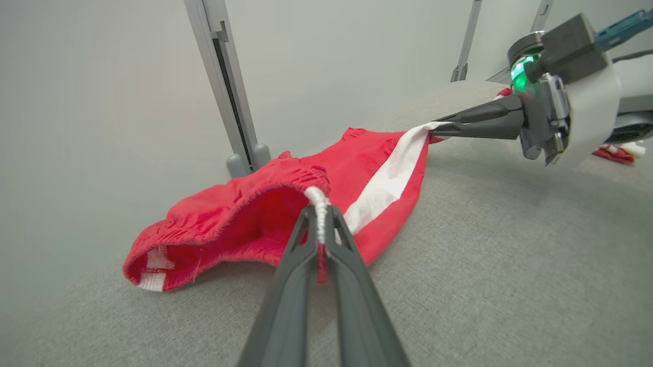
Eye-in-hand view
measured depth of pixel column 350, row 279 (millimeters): 70
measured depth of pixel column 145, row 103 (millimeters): 432
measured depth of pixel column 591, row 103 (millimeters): 191
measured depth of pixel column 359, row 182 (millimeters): 250
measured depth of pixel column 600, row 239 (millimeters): 200
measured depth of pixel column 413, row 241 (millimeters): 208
